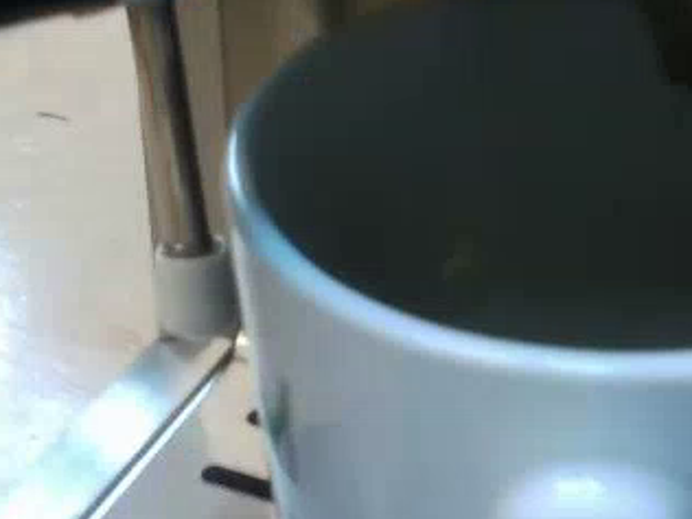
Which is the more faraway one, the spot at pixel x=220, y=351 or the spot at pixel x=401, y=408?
the spot at pixel x=220, y=351
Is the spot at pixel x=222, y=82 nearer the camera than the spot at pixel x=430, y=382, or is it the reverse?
the spot at pixel x=430, y=382
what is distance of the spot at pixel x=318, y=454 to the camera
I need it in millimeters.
approx. 132 mm
